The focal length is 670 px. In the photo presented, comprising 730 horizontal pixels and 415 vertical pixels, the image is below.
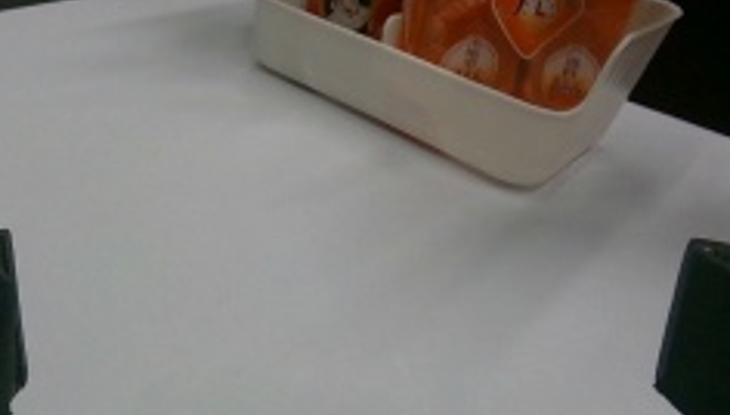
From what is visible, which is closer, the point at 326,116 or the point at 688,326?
the point at 688,326

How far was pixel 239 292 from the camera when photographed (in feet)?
0.857

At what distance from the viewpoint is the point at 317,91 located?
44.3 centimetres

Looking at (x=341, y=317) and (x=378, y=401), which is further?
(x=341, y=317)

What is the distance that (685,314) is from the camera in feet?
0.301

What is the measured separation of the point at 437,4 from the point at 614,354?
205 mm

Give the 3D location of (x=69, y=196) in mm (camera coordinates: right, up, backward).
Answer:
(-133, 5, -287)

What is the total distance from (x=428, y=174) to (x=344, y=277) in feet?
0.374

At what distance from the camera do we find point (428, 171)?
383mm

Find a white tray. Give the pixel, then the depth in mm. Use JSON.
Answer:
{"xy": [428, 100], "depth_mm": 388}

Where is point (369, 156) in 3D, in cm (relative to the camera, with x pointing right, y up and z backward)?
(0.1, 2.9, -38.4)

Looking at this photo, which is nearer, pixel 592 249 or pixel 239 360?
pixel 239 360

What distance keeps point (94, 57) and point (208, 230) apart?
19.7 centimetres

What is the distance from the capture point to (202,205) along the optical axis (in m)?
0.306

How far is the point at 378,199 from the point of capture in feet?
1.133

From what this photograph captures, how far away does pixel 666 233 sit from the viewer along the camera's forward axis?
38.4cm

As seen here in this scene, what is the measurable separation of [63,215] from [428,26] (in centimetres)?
22.4

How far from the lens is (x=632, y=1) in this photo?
1.132 ft
